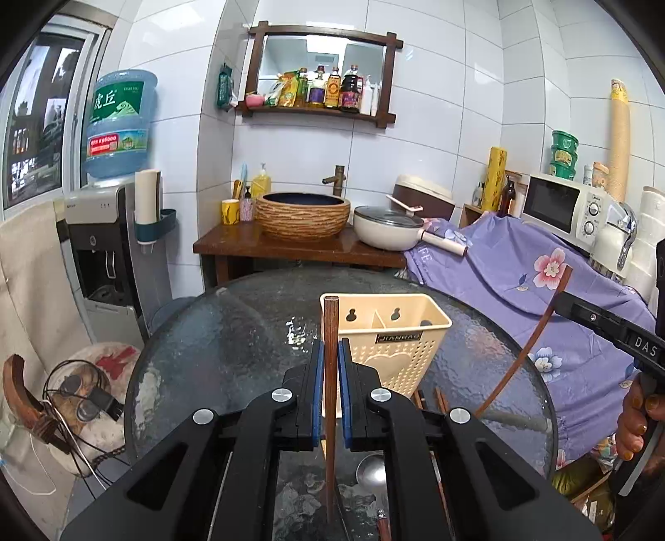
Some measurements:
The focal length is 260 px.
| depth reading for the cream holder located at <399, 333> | 0.253 m. |
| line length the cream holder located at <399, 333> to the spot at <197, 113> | 0.960 m. |
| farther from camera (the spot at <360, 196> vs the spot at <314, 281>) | The spot at <360, 196>. |
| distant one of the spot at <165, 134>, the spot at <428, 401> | The spot at <165, 134>. |
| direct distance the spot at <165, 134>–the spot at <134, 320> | 0.696 m. |
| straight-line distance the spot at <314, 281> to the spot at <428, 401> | 0.429 m. |
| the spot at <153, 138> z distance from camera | 0.691 m. |
